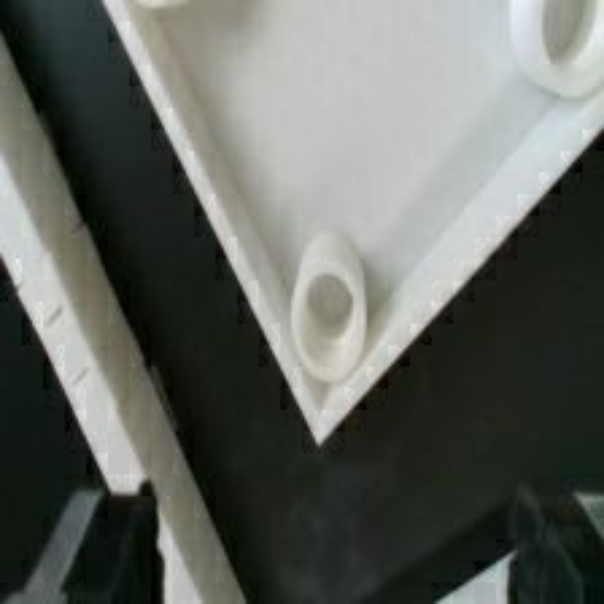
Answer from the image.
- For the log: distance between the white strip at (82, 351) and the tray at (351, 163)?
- 0.139m
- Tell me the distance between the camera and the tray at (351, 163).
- 0.199m
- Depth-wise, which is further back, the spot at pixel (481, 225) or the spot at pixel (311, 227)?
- the spot at pixel (311, 227)
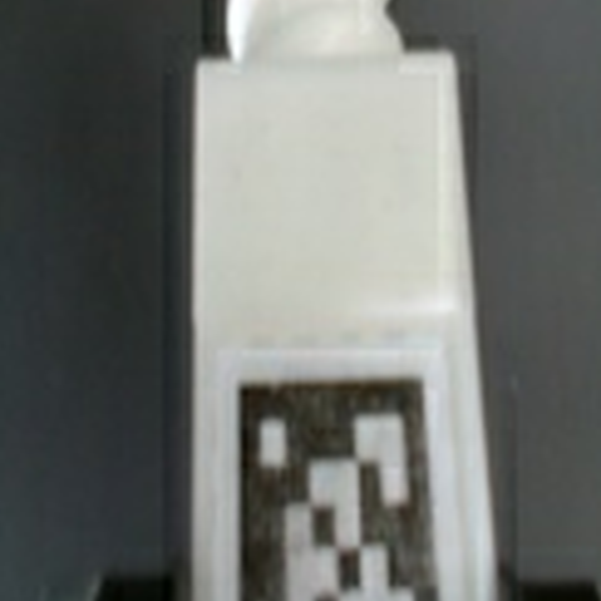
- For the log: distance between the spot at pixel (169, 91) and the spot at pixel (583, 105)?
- 0.096m
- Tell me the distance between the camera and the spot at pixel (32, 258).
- 0.165m
